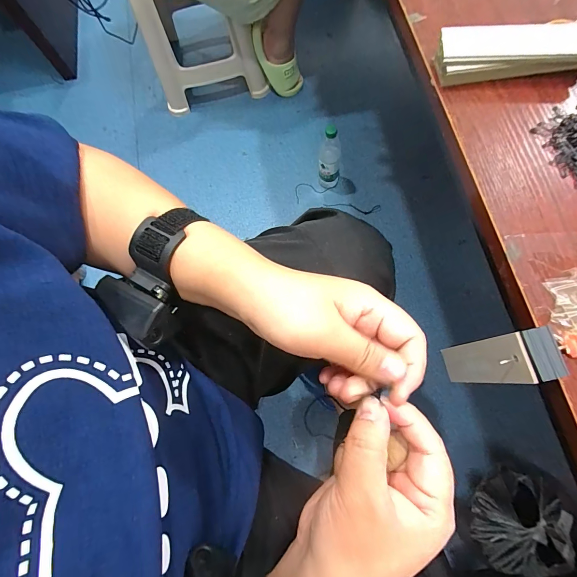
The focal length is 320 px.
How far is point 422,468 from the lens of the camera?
0.557 ft

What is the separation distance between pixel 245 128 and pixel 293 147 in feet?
0.673

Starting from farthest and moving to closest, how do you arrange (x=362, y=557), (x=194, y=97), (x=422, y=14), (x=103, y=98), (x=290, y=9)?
(x=103, y=98) → (x=194, y=97) → (x=290, y=9) → (x=422, y=14) → (x=362, y=557)

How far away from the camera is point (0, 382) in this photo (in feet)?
0.455

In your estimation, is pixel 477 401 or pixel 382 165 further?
pixel 382 165

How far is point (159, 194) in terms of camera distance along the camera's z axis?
248 millimetres

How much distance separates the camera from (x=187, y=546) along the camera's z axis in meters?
0.220

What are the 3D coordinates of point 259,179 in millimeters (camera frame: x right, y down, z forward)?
(-102, -381, 1117)

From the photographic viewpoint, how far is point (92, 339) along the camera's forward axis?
16.7 cm

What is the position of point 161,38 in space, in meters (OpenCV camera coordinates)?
(-0.420, -0.826, 1.055)

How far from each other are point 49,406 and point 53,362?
20 mm

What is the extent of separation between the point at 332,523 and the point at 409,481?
0.048 metres

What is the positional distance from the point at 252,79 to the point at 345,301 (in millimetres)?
1236

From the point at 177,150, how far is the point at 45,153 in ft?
3.707

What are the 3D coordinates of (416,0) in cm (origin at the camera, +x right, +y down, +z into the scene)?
(12.3, -27.6, 30.7)

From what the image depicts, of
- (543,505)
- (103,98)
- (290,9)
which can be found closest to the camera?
(543,505)

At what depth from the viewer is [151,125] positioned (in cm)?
124.4

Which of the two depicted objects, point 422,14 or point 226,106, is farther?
point 226,106

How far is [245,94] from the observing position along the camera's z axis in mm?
1210

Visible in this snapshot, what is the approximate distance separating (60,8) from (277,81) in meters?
0.755

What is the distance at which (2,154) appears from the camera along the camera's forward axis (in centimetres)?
18.8

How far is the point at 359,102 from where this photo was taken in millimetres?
1167

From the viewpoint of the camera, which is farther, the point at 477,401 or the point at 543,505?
the point at 477,401
